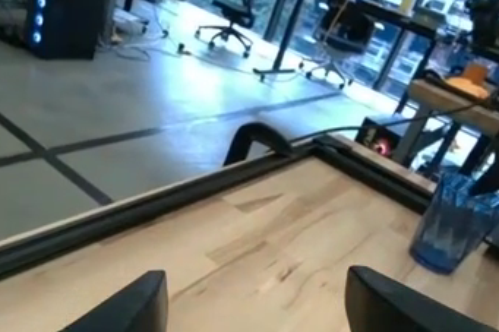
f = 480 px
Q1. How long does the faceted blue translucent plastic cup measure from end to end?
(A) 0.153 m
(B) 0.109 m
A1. B

